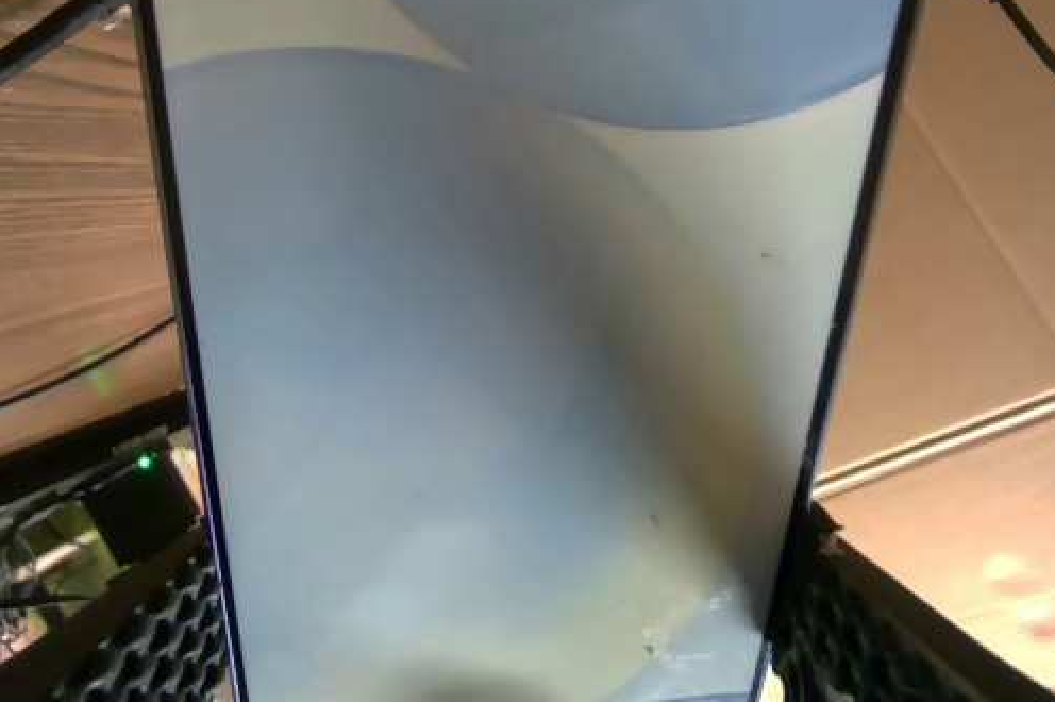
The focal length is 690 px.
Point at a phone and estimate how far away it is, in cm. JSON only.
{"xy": [515, 362], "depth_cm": 7.9}
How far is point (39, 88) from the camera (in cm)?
14.6
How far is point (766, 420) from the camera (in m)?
0.08
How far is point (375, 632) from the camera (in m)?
0.09
